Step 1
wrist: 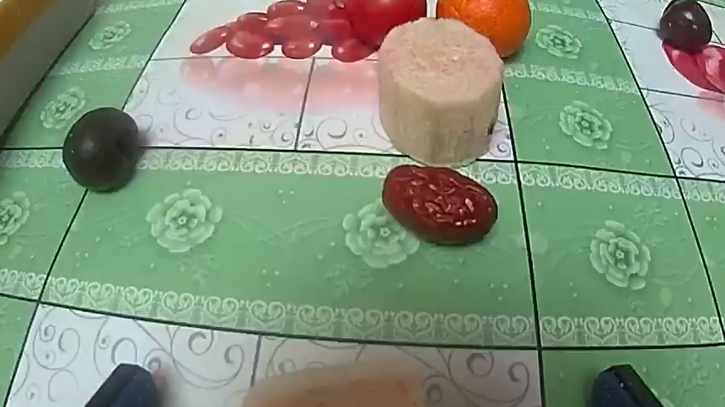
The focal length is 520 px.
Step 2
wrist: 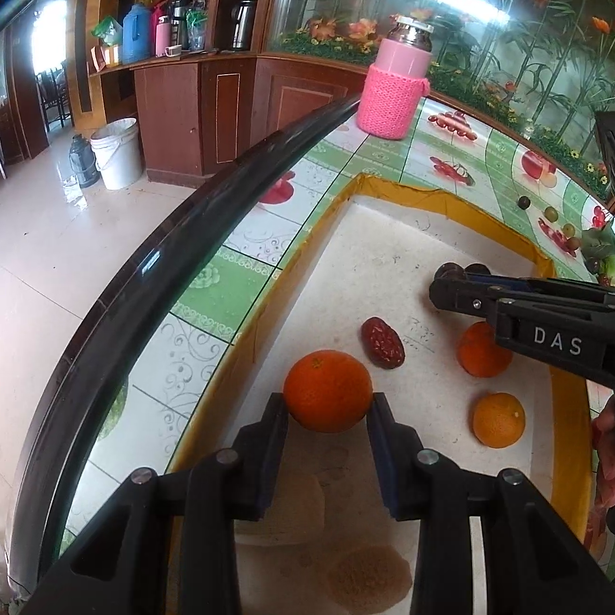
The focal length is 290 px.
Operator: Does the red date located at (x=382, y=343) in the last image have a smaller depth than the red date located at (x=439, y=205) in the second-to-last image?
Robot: no
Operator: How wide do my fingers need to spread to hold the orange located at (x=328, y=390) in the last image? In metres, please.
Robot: 0.034
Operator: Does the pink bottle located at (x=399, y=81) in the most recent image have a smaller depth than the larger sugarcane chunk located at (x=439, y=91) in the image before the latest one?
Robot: no
